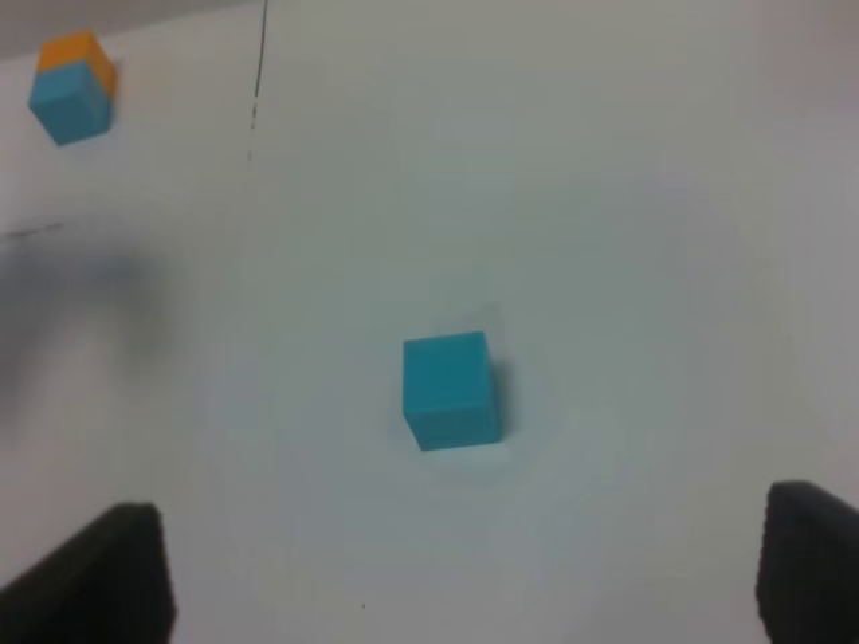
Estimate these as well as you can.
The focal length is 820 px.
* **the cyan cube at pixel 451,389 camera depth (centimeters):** 37.2
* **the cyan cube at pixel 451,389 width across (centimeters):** 4.2
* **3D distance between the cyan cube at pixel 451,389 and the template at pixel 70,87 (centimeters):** 39.0
